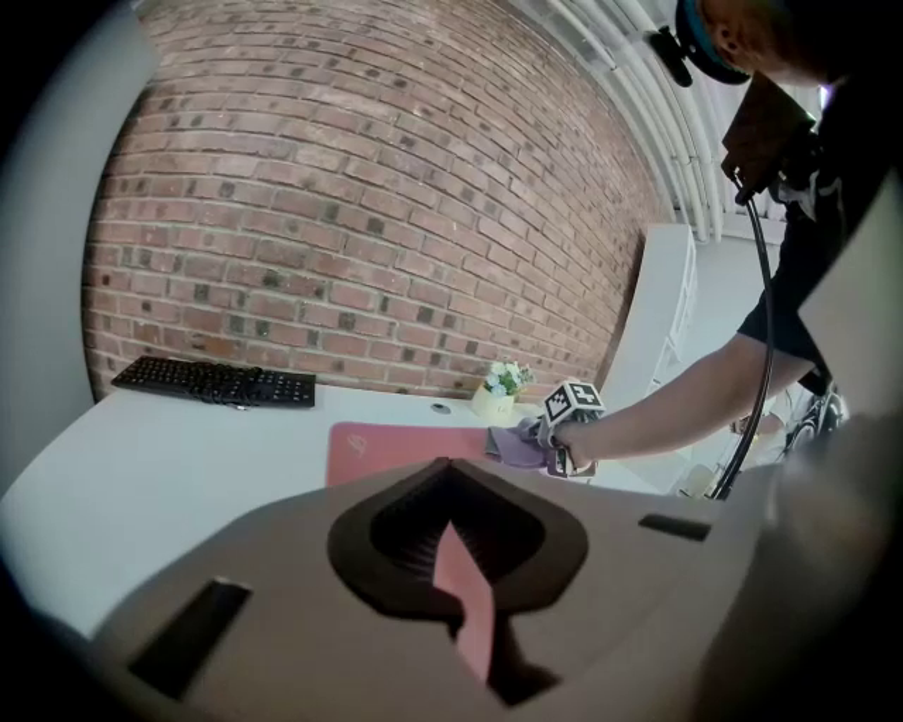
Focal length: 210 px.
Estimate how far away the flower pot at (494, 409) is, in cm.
64.0
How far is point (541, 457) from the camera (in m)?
0.390
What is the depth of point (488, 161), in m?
0.483
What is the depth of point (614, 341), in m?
1.141
